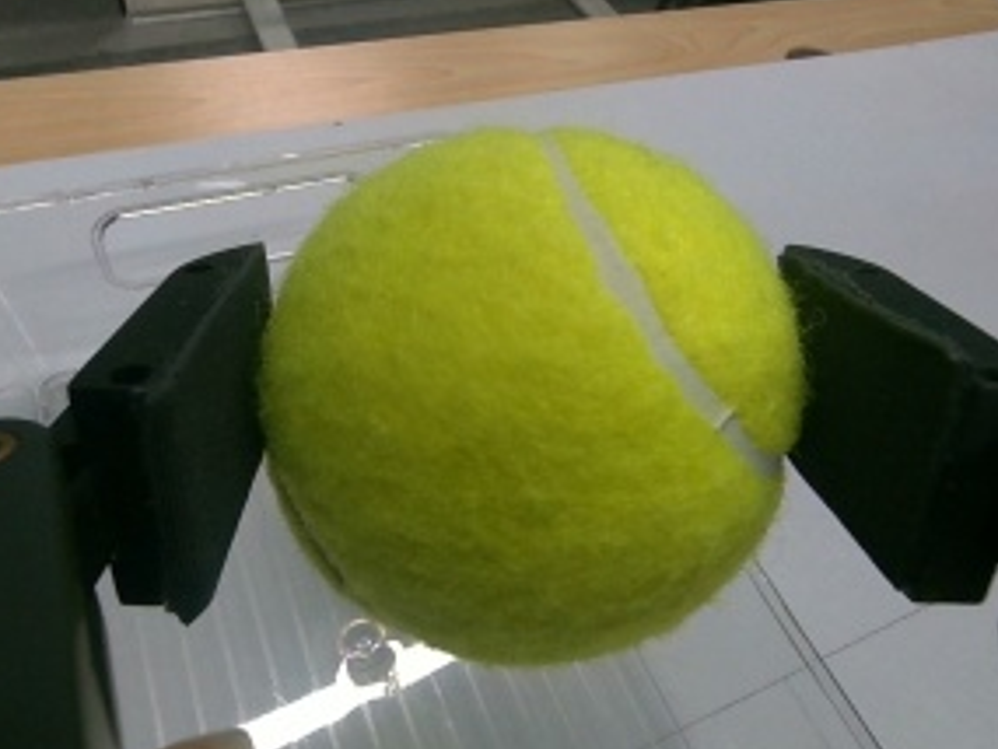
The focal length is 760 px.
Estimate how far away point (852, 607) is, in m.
0.248
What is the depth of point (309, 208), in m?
0.329
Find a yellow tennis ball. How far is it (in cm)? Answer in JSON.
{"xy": [527, 393], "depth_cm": 7.8}
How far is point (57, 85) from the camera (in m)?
0.399
